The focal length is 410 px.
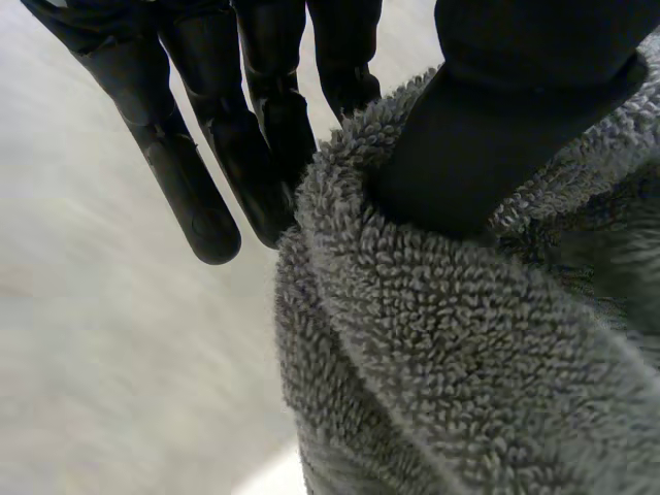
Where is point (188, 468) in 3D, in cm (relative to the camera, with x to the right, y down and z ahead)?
(-19.5, 29.7, 54.8)

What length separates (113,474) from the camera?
20.24 inches

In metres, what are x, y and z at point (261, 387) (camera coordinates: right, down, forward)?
(-0.103, 0.202, 0.598)

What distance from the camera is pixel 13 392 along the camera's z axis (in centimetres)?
48.4

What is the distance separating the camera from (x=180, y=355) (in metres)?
0.560

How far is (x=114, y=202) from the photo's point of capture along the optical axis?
0.549 meters

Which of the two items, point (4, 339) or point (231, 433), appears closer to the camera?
point (4, 339)

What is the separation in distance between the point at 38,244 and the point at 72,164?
0.374 ft

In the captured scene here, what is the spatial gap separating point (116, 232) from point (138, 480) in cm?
32.8

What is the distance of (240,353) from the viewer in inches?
23.31

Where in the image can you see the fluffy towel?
[443, 352]

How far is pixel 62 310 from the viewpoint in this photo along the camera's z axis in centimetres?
51.2

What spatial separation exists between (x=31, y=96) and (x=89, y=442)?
0.454 metres

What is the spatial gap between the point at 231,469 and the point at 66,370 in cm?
25.7

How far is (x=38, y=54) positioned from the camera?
533 millimetres

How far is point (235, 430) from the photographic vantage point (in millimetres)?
577

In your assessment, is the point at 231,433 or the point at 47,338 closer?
the point at 47,338
